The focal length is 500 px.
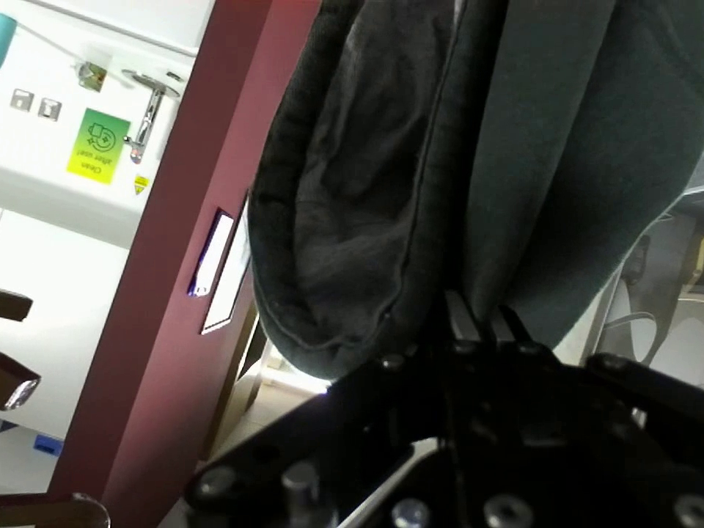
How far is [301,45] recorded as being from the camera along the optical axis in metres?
2.102

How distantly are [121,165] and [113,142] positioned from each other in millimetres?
103

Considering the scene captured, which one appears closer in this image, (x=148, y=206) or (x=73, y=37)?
(x=148, y=206)

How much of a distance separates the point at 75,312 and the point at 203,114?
0.965 m

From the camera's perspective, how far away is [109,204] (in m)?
2.173

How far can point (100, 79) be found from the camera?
2114mm

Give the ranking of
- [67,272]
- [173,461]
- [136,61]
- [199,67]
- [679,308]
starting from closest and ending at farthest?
1. [199,67]
2. [136,61]
3. [67,272]
4. [173,461]
5. [679,308]

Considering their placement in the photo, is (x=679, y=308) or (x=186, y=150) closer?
(x=186, y=150)

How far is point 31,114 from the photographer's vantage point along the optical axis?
7.210 feet

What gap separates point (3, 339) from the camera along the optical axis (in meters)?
2.011

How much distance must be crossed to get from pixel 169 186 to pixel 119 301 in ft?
1.313

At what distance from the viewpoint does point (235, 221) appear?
2.037 metres

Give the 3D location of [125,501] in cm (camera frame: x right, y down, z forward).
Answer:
(-82.6, 86.7, 186.7)

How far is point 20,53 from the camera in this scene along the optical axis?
2.160 metres

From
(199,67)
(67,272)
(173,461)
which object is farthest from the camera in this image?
(173,461)

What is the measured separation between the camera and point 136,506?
2.007 m

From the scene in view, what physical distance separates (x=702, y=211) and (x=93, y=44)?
13.668 ft

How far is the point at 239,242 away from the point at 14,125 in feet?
3.531

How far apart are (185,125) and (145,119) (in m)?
0.650

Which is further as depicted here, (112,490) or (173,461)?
(173,461)

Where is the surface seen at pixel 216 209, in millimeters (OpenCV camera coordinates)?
(-470, -191, 1771)

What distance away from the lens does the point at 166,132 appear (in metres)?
2.155

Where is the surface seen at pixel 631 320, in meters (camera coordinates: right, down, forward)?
(2.216, 0.446, 3.900)
